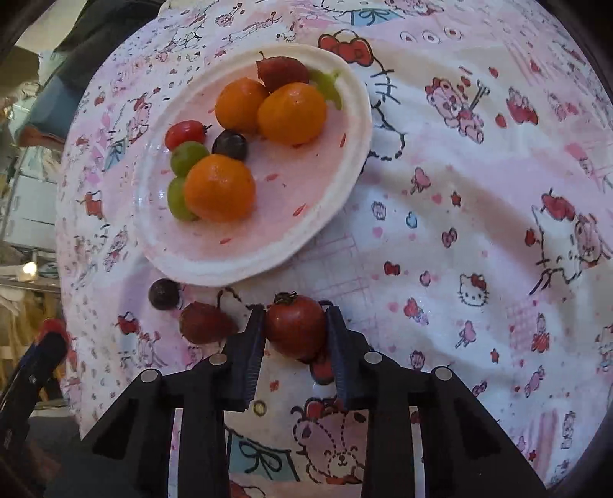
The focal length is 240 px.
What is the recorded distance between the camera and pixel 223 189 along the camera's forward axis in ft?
0.403

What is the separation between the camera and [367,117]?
10.6 centimetres

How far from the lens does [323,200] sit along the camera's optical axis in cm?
11.5

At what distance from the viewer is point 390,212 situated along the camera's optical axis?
4.56 inches

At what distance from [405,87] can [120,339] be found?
0.309 metres

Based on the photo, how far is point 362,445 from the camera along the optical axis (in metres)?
0.090

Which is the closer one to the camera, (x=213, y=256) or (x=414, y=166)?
(x=414, y=166)

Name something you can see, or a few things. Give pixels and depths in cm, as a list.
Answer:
- smaller cherry tomato (296, 325): 10.5 cm
- white plate (245, 264): 12.2 cm
- strawberry (282, 73): 12.2 cm
- small red tomato (185, 132): 15.9 cm
- dark grape (164, 294): 15.2 cm

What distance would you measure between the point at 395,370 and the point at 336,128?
131 millimetres

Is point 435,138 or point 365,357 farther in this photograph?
point 435,138

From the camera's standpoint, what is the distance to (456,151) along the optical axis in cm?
9.8

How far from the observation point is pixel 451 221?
9.8 centimetres

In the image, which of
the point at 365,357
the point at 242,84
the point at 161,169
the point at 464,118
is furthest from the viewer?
the point at 161,169

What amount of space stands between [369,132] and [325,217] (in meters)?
0.051

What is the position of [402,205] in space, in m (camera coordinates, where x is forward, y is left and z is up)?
(0.113, -0.055, 0.026)

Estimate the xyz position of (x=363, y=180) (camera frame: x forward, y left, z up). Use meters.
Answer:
(0.121, -0.036, 0.041)

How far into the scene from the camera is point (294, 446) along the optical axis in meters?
0.100

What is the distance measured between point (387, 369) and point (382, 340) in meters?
0.039
